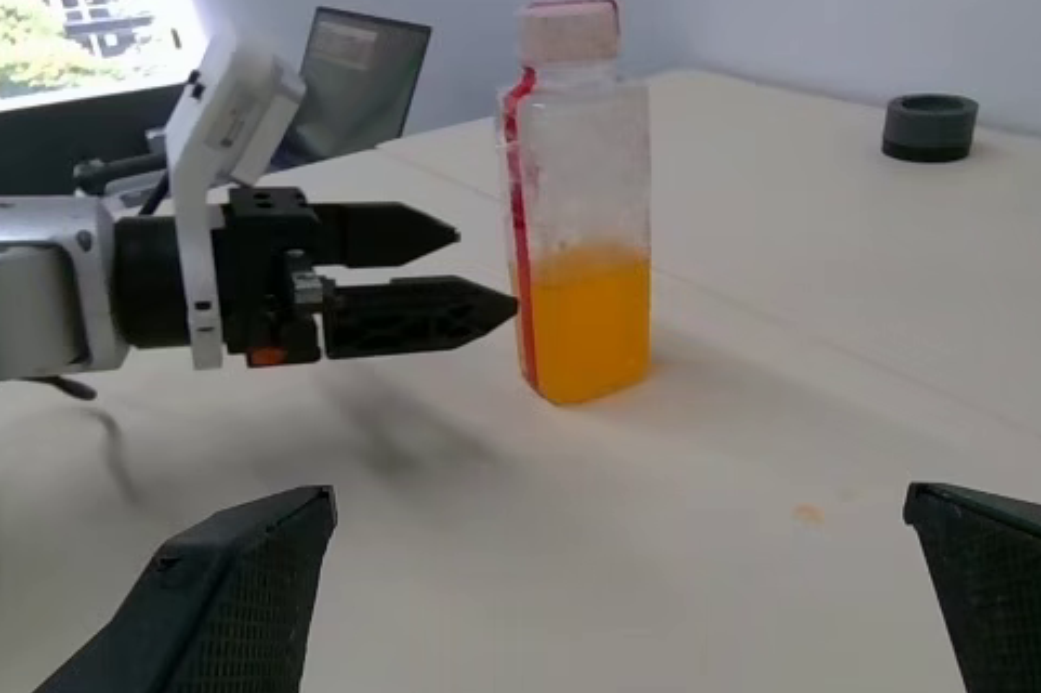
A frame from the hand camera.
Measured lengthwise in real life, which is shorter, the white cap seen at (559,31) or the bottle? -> the white cap
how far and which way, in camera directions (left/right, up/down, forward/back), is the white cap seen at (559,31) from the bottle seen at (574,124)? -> left by 0.006 m, up by 0.028 m, back by 0.017 m
